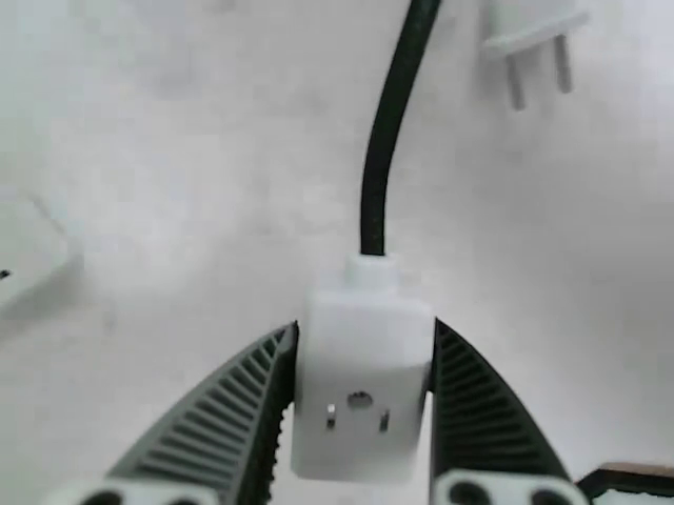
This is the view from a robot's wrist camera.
Question: How far away does the spot at column 76, row 328 sit from the point where this was shot, in centimeters?
Answer: about 15.9cm

Question: How far away does the spot at column 311, row 218 sit from the point where this was shot, in centimeters?
Answer: about 14.1cm

Question: How far away does the spot at column 393, row 289 sit from the point where this was shot, in centimeters?
Answer: about 10.9cm

